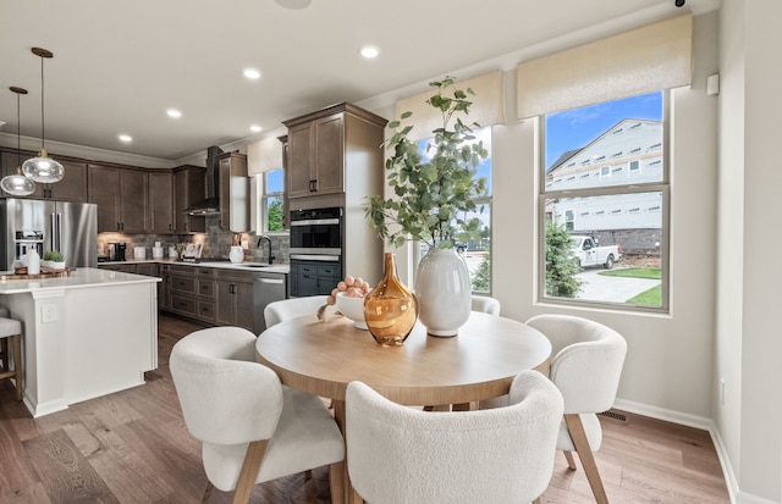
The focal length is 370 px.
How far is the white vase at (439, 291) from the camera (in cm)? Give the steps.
Opposite edges: (443, 247), (443, 337)
True span ≈ 35.5 cm
Span in pixels = 337 - 247 = 90 px
Distance from the camera = focal length * true span / span in pixels = 370 * 35.5 / 90 = 145.9 cm
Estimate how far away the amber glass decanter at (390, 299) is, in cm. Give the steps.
Opposite edges: (389, 252), (389, 345)
True span ≈ 34.3 cm
Span in pixels = 345 - 252 = 93 px
Distance from the camera = focal length * true span / span in pixels = 370 * 34.3 / 93 = 136.5 cm
